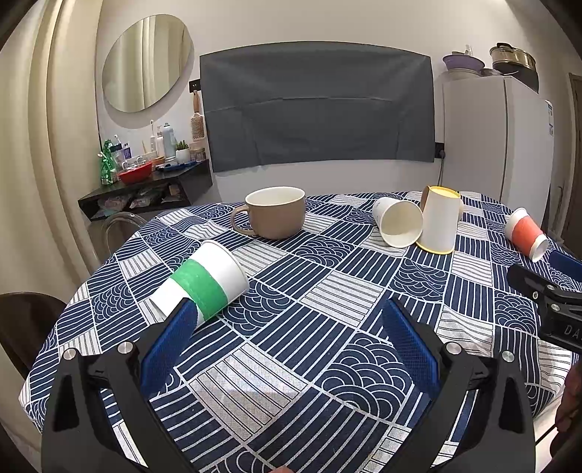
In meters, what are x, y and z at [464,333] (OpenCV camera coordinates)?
(0.181, 0.101, 0.172)

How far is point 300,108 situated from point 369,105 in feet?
1.092

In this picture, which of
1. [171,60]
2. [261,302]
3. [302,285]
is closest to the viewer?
[261,302]

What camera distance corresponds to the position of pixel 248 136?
38.90 inches

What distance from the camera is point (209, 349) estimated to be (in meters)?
0.193

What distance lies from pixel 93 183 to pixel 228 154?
77.0cm

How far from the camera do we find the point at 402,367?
0.524 feet

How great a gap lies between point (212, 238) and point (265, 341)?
25.3 centimetres

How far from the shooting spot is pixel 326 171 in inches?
42.23

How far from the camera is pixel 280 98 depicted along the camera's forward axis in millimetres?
908

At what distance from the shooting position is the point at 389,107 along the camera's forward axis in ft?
3.019

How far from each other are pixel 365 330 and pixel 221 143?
1.044 m

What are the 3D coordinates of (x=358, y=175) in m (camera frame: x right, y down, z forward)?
(0.336, -0.303, 1.082)

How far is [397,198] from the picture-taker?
21.28 inches

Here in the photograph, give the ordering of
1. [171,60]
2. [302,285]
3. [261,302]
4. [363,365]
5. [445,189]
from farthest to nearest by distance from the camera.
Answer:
[171,60] > [445,189] > [302,285] > [261,302] > [363,365]

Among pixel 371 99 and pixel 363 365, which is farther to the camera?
pixel 371 99

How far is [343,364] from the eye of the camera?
0.174 m

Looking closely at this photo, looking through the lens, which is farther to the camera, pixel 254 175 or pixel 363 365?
pixel 254 175

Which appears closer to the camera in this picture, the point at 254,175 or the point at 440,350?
the point at 440,350

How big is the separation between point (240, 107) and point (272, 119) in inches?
6.28

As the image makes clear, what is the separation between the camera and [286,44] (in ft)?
2.566

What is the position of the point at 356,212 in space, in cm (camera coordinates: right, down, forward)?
(13.6, -5.0, 45.9)

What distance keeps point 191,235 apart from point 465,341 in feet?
1.499
